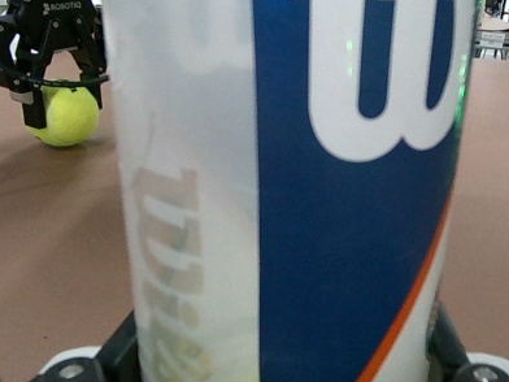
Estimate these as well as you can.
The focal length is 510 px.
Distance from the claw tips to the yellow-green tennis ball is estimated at 15.6 inches.
